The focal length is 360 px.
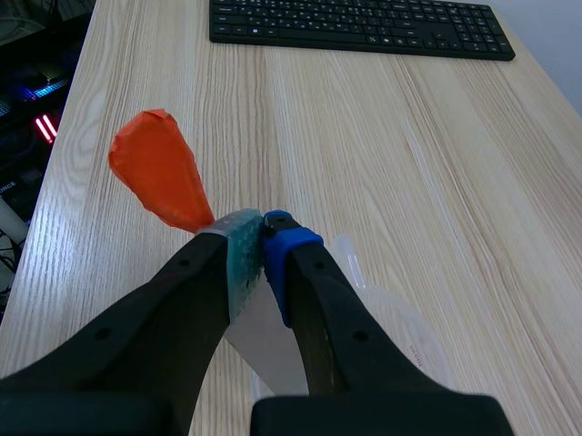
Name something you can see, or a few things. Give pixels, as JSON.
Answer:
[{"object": "clear cup", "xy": [400, 331]}]

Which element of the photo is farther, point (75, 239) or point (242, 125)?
point (242, 125)

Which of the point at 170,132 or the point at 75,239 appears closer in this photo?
the point at 170,132

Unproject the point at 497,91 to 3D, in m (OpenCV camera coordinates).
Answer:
(0.256, -0.159, 0.448)

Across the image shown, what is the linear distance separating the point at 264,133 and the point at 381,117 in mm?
134

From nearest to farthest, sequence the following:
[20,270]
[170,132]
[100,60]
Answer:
[170,132] → [20,270] → [100,60]

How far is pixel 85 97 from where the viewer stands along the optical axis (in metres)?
0.352

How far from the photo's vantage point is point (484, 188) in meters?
0.355

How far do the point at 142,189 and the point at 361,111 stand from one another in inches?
13.31

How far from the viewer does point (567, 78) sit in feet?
1.874

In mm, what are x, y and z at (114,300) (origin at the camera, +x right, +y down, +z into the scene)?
(-130, 60, 251)

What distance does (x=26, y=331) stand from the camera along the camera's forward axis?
23.3 cm

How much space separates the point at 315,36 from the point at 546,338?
15.73 inches

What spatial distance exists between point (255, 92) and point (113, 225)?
0.205 m

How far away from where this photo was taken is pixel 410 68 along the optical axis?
0.449 metres

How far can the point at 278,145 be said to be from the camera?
35.0 cm

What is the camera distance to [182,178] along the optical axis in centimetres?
10.1

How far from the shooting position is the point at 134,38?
1.351 ft
